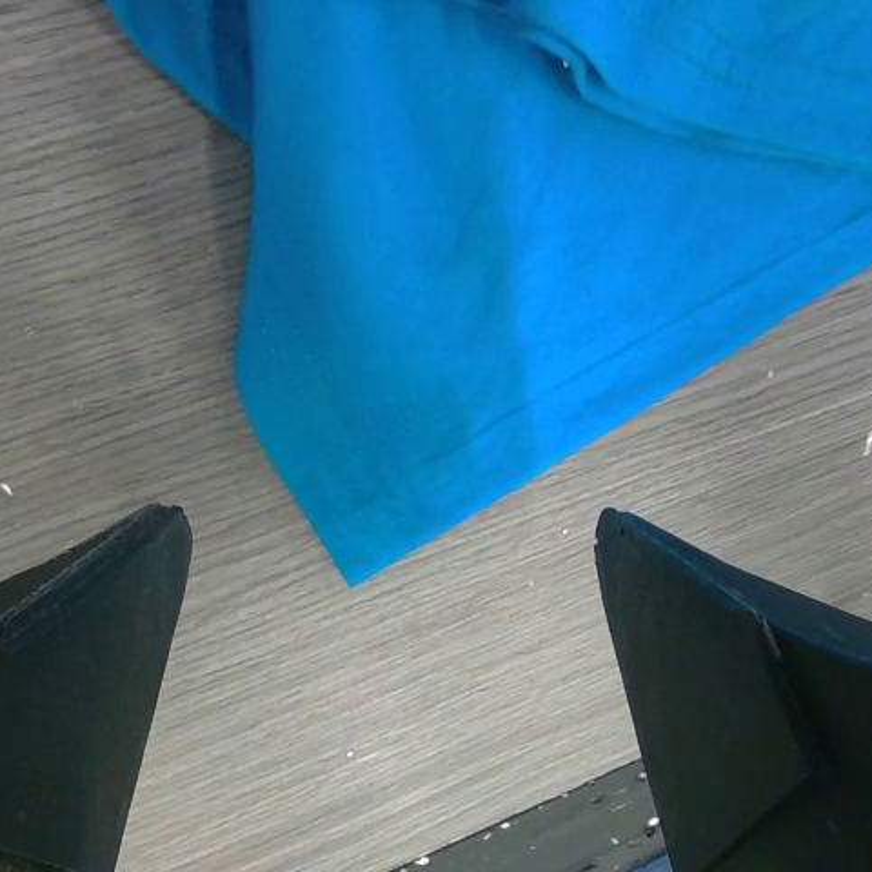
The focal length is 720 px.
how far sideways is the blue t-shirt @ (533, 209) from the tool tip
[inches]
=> Approximately 1.3 in right.
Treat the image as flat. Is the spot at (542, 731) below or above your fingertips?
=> The spot at (542, 731) appears below the fingertips in the image.
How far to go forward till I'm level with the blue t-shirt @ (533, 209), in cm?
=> 6.5 cm ahead.
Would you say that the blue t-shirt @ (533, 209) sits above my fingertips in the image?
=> Yes.
